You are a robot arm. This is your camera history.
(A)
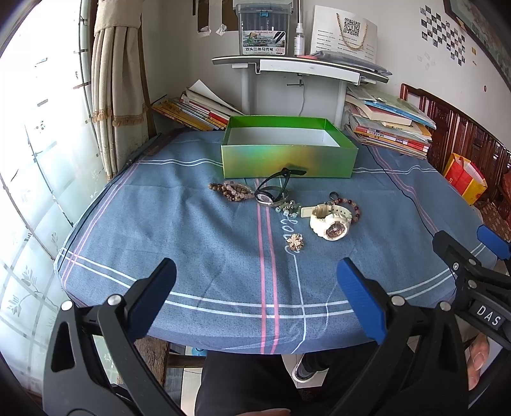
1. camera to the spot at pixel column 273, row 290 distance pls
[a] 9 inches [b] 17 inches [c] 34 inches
[a] 9 inches
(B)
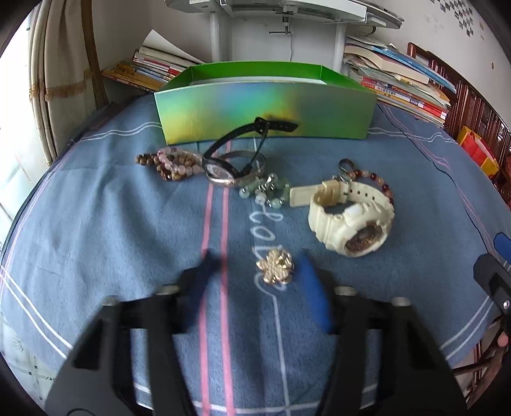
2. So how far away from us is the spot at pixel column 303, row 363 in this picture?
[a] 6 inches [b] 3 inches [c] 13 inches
[b] 3 inches
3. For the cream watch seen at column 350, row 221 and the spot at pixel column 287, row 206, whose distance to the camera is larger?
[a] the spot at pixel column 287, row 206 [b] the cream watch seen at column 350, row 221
[a] the spot at pixel column 287, row 206
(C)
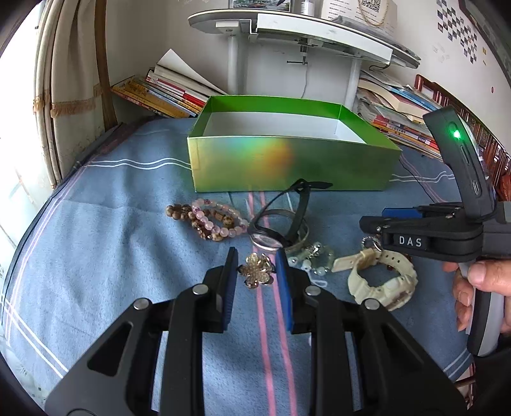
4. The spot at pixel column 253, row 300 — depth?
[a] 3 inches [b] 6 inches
[b] 6 inches
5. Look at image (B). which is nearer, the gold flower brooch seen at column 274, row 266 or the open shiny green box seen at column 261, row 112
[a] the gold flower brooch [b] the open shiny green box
[a] the gold flower brooch
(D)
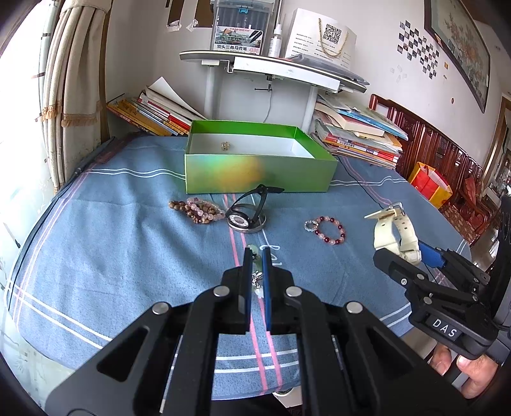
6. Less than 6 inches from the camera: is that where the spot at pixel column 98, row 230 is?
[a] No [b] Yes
[a] No
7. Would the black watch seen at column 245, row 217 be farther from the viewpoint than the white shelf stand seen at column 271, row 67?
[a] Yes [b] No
[b] No
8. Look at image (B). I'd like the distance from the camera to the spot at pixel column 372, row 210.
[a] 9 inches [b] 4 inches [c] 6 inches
[b] 4 inches
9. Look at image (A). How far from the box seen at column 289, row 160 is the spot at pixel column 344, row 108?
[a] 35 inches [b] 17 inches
[b] 17 inches
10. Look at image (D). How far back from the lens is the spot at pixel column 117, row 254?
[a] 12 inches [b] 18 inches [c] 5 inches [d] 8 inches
[d] 8 inches
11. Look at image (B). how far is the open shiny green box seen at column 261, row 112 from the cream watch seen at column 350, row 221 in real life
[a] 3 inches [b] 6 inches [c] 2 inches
[b] 6 inches
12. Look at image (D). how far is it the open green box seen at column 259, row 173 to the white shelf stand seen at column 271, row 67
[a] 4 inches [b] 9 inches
[b] 9 inches
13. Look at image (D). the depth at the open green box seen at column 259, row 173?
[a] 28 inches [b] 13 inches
[b] 13 inches
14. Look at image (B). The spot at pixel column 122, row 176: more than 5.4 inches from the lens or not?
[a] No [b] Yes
[b] Yes
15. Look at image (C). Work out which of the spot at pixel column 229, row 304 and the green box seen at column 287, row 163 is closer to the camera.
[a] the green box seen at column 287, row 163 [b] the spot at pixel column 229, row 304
[b] the spot at pixel column 229, row 304
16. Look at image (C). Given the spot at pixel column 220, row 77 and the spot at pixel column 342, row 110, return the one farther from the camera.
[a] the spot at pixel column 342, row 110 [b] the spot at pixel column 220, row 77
[b] the spot at pixel column 220, row 77
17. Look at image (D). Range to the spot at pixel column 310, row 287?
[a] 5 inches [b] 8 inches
[b] 8 inches
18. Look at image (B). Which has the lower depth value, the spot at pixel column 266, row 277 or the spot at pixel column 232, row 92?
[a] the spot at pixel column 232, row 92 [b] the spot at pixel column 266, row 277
[b] the spot at pixel column 266, row 277
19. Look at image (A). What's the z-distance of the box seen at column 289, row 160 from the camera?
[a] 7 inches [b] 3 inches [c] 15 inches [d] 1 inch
[c] 15 inches
